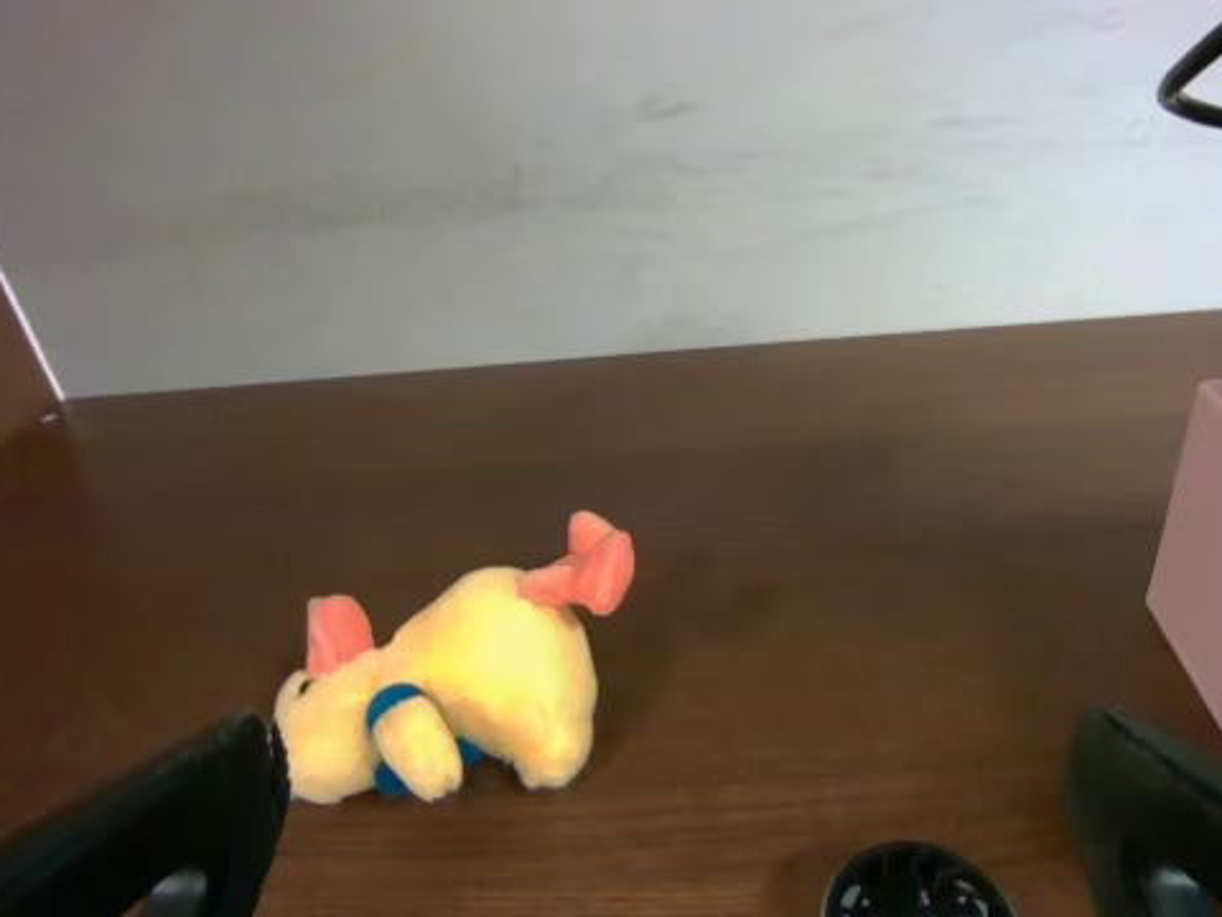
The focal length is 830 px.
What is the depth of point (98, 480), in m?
0.541
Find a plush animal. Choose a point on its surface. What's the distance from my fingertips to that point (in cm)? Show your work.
Where the fingertips would meet: at (673, 753), depth: about 9.5 cm
Plush animal: at (477, 689), depth: about 28.3 cm
Ahead = object depth - fingertip depth = 28.3 - 9.5 = 18.8 cm
Right of the fingertips: about -6.9 cm
Down from the fingertips: about 4.4 cm
Total distance = sqrt(ahead^2 + right^2 + down^2) = sqrt(18.8^2 + (-6.9)^2 + 4.4^2) = 20.5 cm
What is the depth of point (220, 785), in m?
0.083
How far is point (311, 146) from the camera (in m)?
0.560
